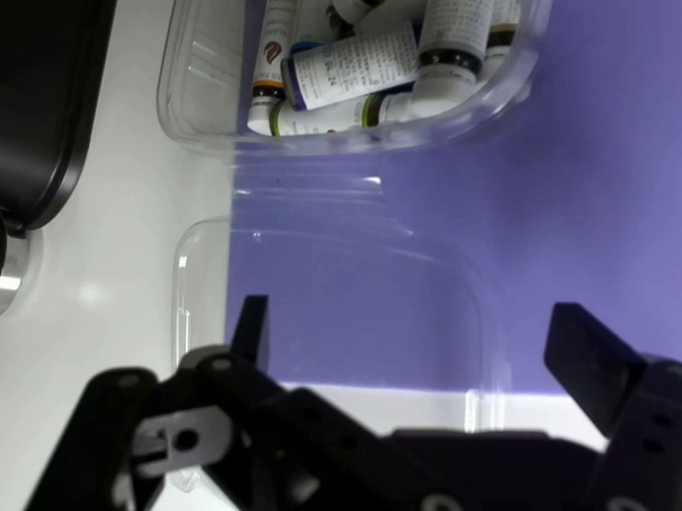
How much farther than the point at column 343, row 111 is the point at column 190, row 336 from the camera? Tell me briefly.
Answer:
By about 0.071 m.
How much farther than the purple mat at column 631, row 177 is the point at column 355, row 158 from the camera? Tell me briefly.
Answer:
By about 0.066 m.
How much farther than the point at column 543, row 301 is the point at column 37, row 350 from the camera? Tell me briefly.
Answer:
By about 0.206 m.
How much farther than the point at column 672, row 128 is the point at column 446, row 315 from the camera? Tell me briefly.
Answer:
By about 0.032 m.
